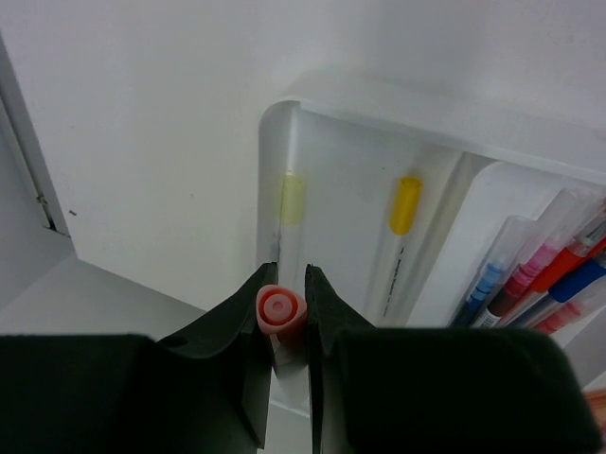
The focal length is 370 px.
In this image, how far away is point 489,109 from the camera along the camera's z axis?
16.1 centimetres

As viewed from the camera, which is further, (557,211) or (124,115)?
(124,115)

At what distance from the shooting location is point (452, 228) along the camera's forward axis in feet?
0.644

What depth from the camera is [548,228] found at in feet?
0.588

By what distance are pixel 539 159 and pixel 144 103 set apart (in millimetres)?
209

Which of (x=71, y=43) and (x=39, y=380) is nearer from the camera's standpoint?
(x=39, y=380)

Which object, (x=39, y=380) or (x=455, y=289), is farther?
(x=455, y=289)

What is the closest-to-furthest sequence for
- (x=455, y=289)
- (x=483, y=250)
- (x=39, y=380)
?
(x=39, y=380) → (x=483, y=250) → (x=455, y=289)

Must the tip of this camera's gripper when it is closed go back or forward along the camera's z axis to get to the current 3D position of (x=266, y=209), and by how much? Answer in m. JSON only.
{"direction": "forward", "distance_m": 0.052}

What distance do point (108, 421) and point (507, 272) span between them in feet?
0.694

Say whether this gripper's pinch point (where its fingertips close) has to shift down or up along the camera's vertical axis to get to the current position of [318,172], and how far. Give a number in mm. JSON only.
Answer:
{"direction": "up", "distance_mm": 49}

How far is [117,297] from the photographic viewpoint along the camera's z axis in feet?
1.369

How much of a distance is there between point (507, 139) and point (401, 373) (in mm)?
136

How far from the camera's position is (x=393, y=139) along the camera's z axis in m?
0.184

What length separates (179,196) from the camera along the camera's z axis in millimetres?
261

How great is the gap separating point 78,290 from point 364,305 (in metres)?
0.337

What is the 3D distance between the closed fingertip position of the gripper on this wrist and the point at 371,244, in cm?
9.2

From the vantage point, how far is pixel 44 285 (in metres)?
0.414

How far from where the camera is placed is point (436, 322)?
247mm

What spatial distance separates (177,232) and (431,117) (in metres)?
0.209

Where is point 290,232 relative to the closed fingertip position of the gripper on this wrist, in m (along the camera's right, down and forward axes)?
(-0.004, -0.015, 0.090)

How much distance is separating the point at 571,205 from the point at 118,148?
269 millimetres

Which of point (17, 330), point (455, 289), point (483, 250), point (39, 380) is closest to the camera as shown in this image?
point (39, 380)

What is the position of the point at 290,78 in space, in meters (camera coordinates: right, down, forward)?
(-0.008, -0.074, 0.184)

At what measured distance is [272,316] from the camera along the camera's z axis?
9.5 cm

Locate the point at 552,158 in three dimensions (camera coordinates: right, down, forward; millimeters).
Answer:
(88, -25, 131)

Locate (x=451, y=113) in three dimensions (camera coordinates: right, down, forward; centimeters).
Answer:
(6.1, -4.9, 15.7)
